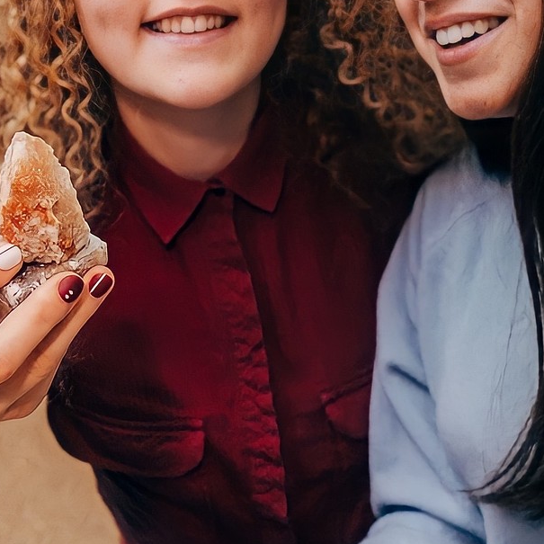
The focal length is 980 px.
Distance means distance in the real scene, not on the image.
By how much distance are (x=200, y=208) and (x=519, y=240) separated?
1.00ft

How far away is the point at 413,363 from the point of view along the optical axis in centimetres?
97

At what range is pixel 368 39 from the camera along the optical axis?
3.35 feet

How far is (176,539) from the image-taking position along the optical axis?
1002 mm

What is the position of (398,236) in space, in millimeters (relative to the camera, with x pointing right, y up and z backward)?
(133, 38, -1039)

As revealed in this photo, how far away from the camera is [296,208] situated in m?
1.01

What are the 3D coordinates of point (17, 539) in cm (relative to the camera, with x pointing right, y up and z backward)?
(-24, -25, -96)

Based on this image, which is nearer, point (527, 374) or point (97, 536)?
point (527, 374)

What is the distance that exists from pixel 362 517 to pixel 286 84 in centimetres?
45

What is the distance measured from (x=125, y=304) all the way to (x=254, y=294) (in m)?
0.13

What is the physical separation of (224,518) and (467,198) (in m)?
0.39

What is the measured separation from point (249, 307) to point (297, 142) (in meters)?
0.19

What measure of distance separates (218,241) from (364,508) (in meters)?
0.32

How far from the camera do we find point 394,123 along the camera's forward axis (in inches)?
41.5

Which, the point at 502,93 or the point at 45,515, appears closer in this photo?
the point at 502,93

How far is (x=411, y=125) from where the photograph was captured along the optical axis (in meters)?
1.06

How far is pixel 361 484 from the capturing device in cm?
104

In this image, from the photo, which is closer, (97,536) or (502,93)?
(502,93)

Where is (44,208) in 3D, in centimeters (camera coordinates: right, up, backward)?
(-14, 4, -61)

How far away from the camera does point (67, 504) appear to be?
3.35 ft

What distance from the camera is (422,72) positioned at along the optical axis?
3.44 ft
